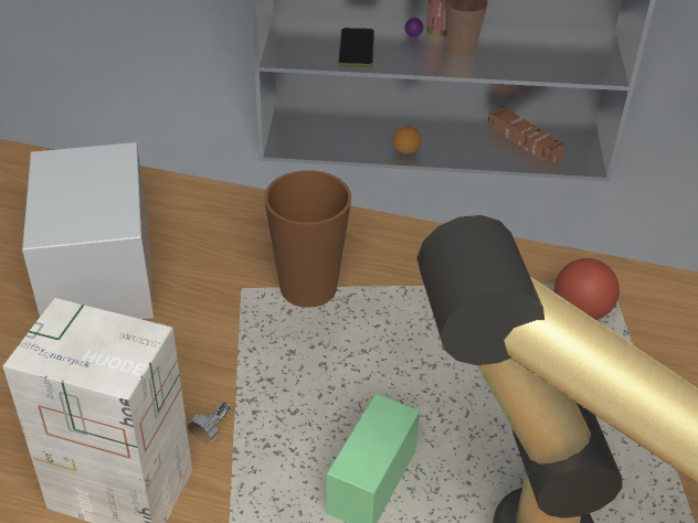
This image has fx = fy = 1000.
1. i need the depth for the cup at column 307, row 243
Around 0.857 metres.
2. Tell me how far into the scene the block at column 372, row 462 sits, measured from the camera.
It's 0.731 metres away.
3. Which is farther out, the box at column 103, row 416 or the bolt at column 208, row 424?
The bolt.
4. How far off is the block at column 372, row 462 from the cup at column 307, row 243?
Around 0.213 metres.
